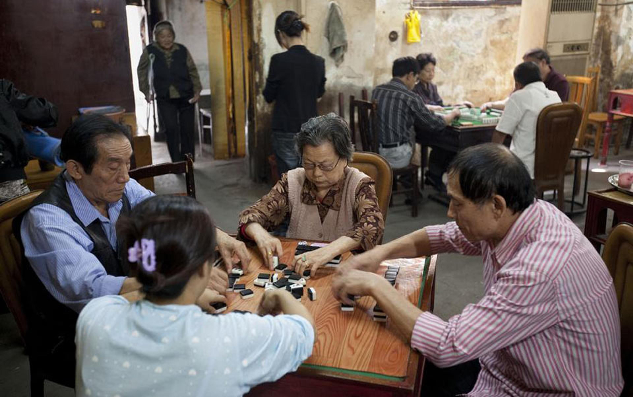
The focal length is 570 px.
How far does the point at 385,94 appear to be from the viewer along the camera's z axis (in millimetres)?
5105

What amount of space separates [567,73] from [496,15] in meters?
1.31

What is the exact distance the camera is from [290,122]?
501 centimetres

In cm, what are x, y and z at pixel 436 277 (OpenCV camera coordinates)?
(81, 53, 388)

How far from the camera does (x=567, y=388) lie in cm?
160

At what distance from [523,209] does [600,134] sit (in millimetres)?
6302

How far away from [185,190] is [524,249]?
16.4ft

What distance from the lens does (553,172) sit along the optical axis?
183 inches

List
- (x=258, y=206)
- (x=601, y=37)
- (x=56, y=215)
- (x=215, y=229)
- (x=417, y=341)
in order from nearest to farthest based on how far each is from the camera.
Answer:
1. (x=215, y=229)
2. (x=417, y=341)
3. (x=56, y=215)
4. (x=258, y=206)
5. (x=601, y=37)

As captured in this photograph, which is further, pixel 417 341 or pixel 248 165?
pixel 248 165

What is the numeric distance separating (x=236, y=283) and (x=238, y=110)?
494 centimetres

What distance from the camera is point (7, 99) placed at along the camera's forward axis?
3322mm

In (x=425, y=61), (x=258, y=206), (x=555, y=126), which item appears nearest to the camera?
(x=258, y=206)

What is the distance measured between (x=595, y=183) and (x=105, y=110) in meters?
4.98

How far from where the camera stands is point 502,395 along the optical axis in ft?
5.70

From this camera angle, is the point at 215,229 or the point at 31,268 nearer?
the point at 215,229

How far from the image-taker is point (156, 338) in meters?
1.21

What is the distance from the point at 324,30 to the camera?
228 inches

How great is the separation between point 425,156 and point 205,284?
4988 millimetres

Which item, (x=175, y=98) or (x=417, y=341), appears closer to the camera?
(x=417, y=341)

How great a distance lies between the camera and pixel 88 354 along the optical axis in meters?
1.25

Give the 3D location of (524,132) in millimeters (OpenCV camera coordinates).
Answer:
(1662, -530, 4559)

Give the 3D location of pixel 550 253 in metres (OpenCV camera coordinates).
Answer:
(0.64, 0.15, 1.56)
